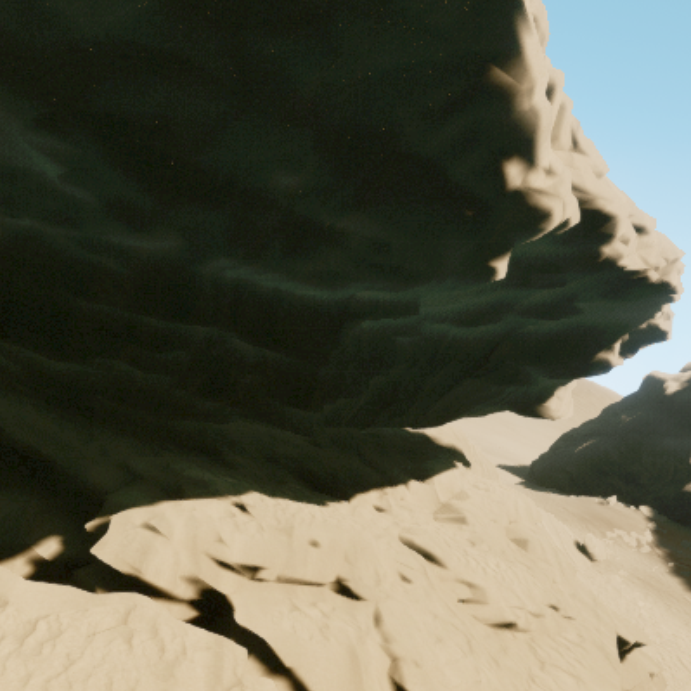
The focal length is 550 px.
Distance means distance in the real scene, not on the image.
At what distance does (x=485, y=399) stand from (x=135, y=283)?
43.5ft

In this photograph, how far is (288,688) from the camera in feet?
22.8

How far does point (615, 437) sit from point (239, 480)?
1973 inches

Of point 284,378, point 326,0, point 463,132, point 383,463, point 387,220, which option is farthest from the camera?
point 383,463

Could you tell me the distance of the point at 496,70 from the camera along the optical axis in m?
5.88

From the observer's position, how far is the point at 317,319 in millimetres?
10643

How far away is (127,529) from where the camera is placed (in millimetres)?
8897

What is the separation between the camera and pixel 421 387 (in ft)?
55.2

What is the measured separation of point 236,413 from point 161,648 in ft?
30.2

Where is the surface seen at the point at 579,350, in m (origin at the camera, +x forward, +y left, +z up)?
(15.83, -7.03, -0.17)

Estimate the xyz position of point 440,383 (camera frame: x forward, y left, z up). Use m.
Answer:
(17.05, -3.05, -1.24)

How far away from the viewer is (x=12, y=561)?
8993 millimetres

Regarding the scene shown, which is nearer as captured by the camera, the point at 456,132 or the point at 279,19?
the point at 279,19

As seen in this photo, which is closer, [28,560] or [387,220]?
[387,220]

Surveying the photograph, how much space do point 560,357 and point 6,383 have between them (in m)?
13.8

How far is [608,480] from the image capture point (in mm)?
47036

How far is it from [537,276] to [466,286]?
9.45 feet

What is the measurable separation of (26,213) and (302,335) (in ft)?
13.9

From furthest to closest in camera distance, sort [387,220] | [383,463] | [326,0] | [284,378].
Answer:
1. [383,463]
2. [284,378]
3. [387,220]
4. [326,0]

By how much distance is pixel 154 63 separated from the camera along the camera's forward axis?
5495mm

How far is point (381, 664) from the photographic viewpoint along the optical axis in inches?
310

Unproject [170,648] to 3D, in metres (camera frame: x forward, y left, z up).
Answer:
(4.70, 1.46, -2.59)

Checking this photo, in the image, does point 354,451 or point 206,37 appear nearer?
point 206,37
